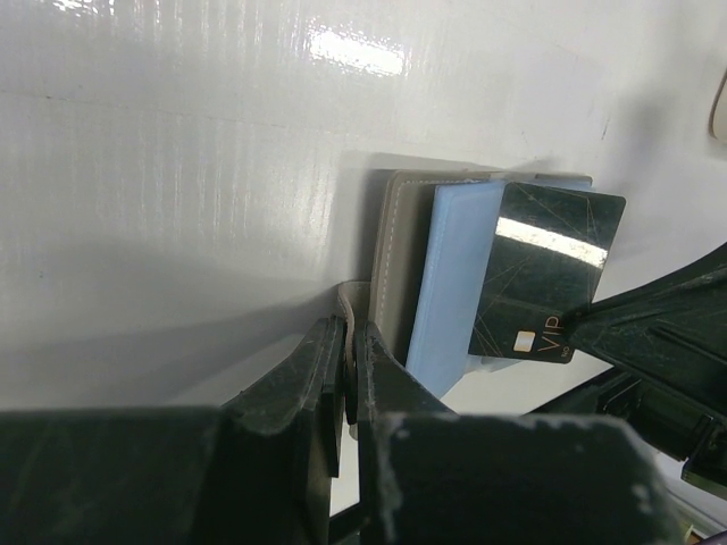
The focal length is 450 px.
Can you tell how far the spot at [606, 124] is from the camera? Report lengths in centimeters. Digits only. 23.5
Please give distance of the spot at [629, 231] from the black credit card near [549, 267]. Report lengths in centimeters. Digits only. 14.7
Depth-wise, which is further back, the black credit card near [549, 267] or the spot at [98, 341]? black credit card near [549, 267]
